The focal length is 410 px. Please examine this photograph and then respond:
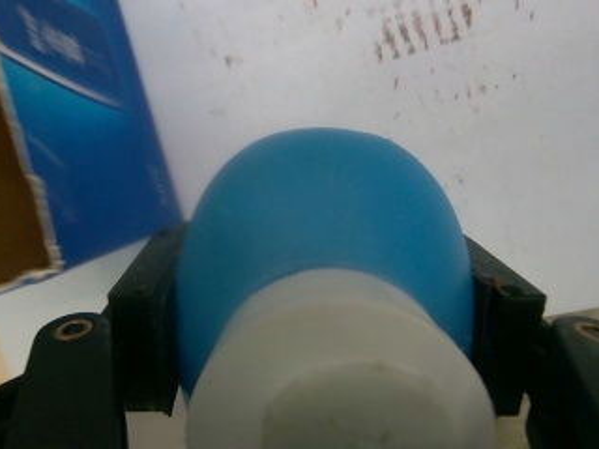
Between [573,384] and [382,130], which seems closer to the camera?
[573,384]

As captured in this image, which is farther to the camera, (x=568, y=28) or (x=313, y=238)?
(x=568, y=28)

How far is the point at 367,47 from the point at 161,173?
0.19 m

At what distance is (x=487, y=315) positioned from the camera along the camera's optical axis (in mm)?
83

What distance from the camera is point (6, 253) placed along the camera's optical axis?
0.26 meters

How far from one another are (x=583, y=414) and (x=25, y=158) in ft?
0.69

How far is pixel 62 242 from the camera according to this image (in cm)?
18.8

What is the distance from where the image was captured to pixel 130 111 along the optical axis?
11.42 inches

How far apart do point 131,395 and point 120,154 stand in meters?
0.22

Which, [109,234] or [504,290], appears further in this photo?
[109,234]

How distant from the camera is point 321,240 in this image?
74mm

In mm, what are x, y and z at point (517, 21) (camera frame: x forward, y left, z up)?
(306, -157, 147)

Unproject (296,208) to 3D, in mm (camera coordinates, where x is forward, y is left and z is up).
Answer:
(77, 1, 3)

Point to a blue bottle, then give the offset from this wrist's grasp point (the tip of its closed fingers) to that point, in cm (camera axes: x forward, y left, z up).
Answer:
(322, 232), offset (-3.9, -0.4, 0.6)

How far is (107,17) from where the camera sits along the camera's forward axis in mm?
289

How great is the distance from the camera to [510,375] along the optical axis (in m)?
0.08

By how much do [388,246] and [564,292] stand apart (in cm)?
32.1

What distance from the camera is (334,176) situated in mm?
81
